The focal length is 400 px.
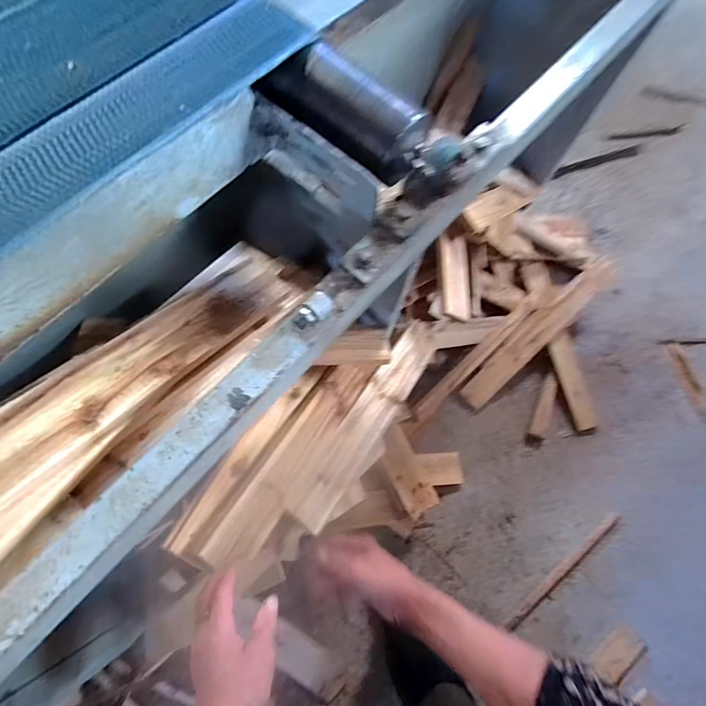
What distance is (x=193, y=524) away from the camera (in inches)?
21.50

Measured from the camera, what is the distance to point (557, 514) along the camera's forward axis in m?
1.09

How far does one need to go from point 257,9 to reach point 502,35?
758mm

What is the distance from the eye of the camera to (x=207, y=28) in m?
0.39

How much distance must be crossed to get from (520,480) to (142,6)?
3.954 feet

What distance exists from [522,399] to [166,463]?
1.04m

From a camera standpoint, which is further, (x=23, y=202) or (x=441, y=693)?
(x=441, y=693)

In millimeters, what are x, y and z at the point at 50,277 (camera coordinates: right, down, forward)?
(-271, -68, 360)

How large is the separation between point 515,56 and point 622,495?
1.15 meters

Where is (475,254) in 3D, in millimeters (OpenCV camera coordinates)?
(316, -254, 1038)

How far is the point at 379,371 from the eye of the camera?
2.681ft

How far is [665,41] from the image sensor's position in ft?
4.16

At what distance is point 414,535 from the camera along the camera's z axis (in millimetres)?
1031

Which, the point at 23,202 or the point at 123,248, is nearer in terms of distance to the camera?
the point at 23,202

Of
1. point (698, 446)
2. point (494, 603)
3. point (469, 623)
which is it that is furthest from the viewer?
point (698, 446)

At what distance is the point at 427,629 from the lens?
15.42 inches

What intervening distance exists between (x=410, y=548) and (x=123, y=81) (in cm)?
104.7

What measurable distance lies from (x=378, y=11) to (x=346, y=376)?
633mm

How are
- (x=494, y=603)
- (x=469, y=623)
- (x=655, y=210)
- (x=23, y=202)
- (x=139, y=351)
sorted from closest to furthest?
(x=23, y=202) < (x=469, y=623) < (x=139, y=351) < (x=494, y=603) < (x=655, y=210)

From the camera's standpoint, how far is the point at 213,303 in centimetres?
51.4

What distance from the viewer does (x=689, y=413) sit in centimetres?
123.7

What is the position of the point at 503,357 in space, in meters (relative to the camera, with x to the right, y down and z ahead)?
(0.435, 0.012, 1.160)

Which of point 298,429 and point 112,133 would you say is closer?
point 112,133
